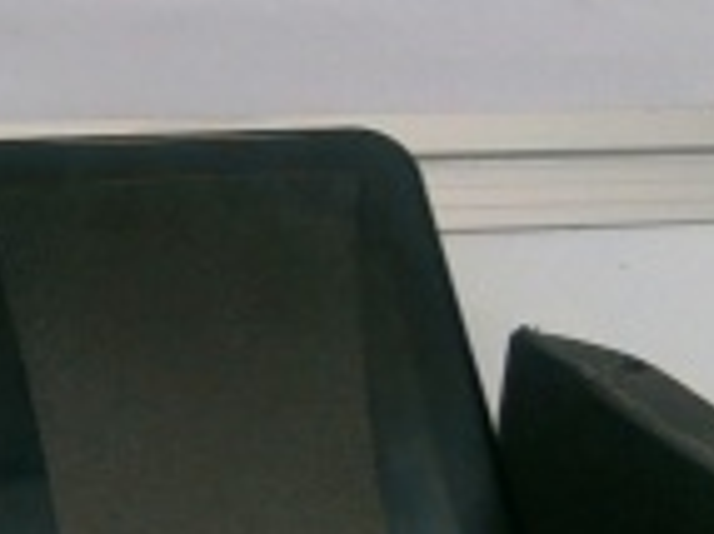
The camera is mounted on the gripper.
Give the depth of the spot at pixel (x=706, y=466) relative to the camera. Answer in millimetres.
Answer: It's roughly 76 millimetres from the lens.
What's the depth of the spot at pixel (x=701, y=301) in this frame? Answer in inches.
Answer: About 6.0 inches from the camera.
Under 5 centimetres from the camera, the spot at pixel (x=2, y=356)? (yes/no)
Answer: no
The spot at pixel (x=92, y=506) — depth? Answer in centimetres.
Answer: That's 7.5 centimetres.
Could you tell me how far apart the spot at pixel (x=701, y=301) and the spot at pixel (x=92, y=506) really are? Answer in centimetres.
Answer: That's roughly 9.8 centimetres.
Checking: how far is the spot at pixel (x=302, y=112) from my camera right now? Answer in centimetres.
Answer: Maybe 16.1 centimetres.
